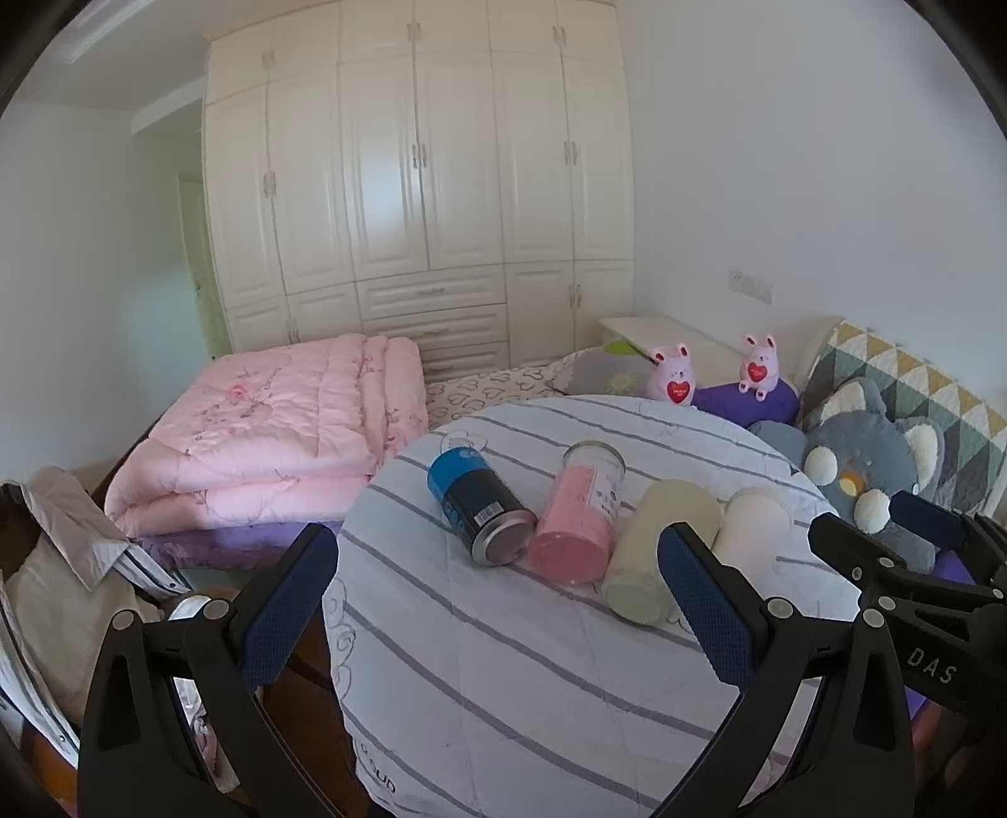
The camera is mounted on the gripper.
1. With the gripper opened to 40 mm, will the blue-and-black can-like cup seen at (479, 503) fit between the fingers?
no
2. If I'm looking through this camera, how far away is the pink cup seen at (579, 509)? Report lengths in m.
Somewhere near 0.295 m.
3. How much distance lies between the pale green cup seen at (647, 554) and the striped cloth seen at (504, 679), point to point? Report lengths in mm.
Approximately 135 mm.
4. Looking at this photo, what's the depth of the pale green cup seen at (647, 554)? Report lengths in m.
0.249 m.
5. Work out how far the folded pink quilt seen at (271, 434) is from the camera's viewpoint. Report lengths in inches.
I'd estimate 32.8 in.
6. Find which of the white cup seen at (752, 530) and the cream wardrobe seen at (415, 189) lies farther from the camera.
The cream wardrobe, I'd say.
